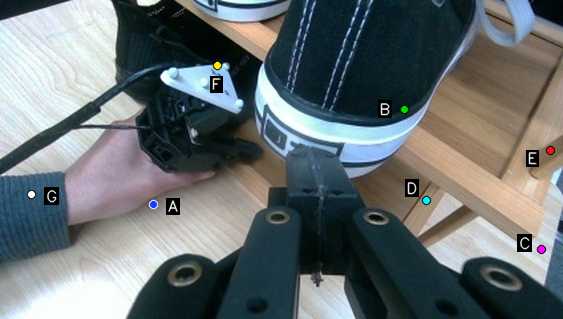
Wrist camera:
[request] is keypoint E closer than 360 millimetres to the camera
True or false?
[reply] True.
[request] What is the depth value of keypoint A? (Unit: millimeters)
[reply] 315
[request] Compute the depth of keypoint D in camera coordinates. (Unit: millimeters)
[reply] 353
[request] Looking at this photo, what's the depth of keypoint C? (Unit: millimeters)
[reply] 346
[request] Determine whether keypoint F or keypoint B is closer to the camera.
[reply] keypoint B
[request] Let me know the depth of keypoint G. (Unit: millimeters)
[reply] 221
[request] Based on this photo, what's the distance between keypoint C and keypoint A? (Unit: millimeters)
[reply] 458
